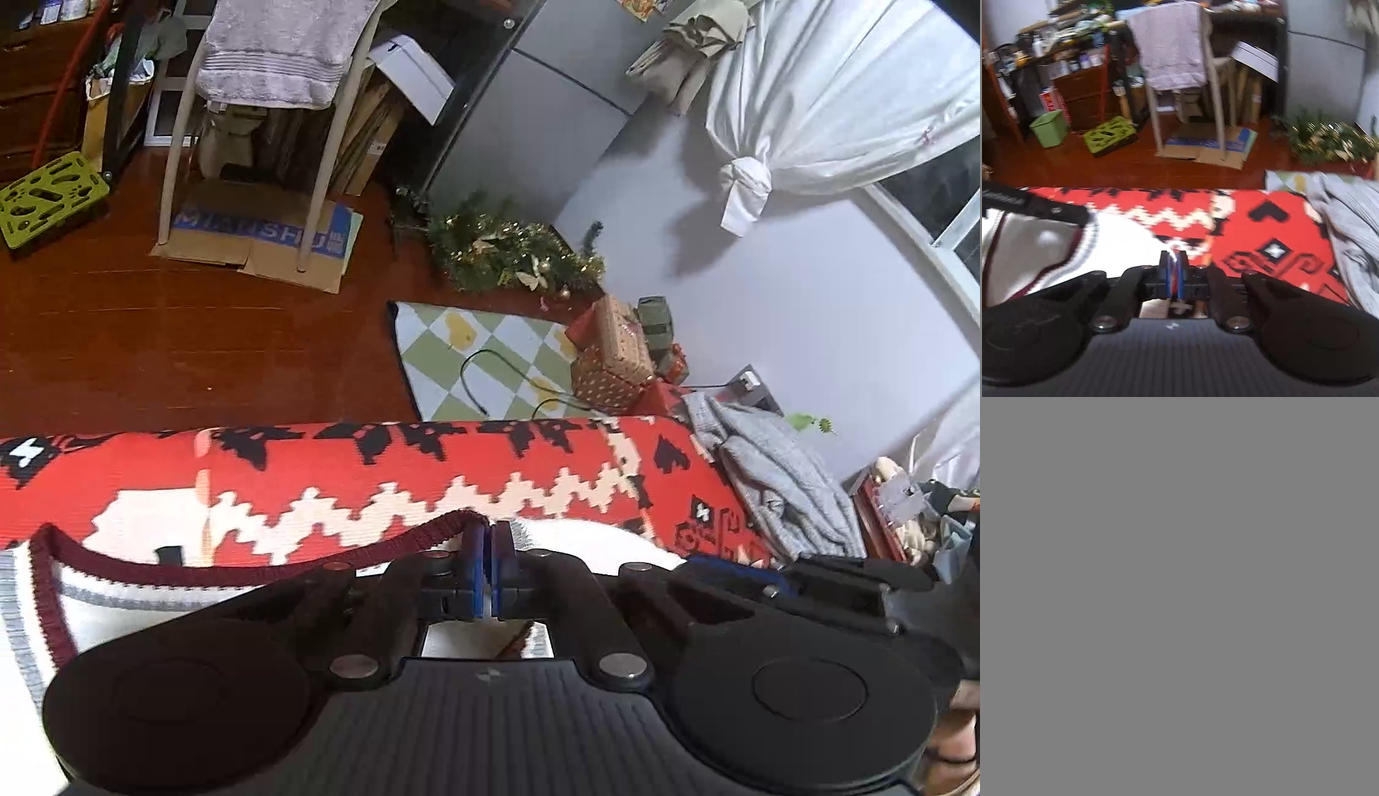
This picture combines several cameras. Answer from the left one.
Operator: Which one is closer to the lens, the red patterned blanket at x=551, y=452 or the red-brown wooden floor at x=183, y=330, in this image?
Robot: the red patterned blanket
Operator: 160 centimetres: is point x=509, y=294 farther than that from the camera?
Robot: no
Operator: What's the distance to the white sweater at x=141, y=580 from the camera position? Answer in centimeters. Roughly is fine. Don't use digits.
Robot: eleven centimetres
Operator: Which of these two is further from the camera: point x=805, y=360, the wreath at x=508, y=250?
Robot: the wreath at x=508, y=250
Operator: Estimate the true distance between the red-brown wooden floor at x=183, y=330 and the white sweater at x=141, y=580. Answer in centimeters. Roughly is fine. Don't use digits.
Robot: seventy-nine centimetres
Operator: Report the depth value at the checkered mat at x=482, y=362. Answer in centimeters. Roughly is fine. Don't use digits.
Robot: one hundred three centimetres
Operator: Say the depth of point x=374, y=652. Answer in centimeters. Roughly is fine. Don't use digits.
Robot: six centimetres
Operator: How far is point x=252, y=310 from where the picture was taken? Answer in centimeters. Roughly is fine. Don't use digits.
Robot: eighty-one centimetres
